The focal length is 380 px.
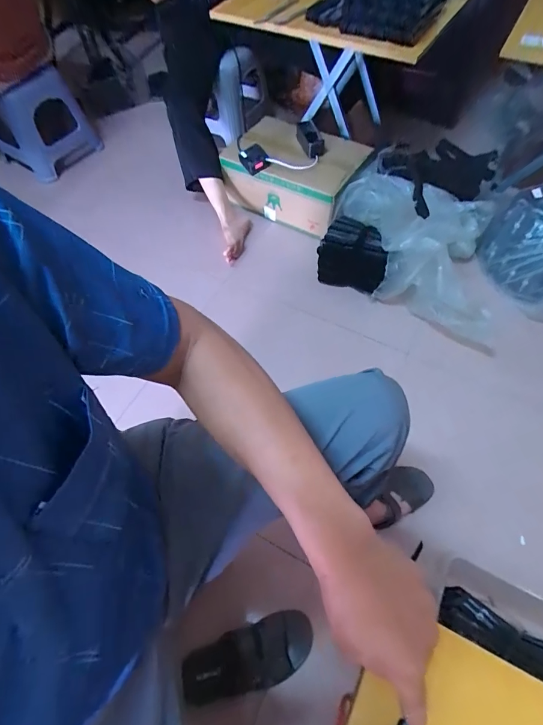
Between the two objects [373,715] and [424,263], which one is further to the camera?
[424,263]

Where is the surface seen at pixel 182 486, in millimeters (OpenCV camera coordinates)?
(-114, 158, 487)

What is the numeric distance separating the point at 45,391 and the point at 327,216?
1.15 metres

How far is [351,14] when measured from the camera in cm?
91.3

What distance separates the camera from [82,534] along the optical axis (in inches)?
10.42

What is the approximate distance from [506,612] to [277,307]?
0.90 meters

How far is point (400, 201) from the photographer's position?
44.18 inches

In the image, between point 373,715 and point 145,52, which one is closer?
point 373,715

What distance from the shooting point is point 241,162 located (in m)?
1.22

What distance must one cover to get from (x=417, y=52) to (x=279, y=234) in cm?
58.1

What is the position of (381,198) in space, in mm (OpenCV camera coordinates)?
(329, -491, 1145)

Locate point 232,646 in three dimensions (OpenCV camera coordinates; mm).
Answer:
(-74, 539, 725)

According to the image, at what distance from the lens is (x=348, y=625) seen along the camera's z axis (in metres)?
0.29

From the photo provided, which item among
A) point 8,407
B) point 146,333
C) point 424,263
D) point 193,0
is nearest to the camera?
point 8,407

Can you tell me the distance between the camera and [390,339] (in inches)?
44.15

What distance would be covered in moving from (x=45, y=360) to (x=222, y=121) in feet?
4.97

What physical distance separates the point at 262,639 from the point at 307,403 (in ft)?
1.79

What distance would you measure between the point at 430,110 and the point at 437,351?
1.03 m

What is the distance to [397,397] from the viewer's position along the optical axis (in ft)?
1.49

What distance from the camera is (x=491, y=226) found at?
110.4cm

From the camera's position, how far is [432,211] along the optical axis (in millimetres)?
1054

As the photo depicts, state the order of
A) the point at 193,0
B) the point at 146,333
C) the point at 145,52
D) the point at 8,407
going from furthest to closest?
the point at 145,52, the point at 193,0, the point at 146,333, the point at 8,407

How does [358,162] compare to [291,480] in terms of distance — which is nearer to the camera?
[291,480]
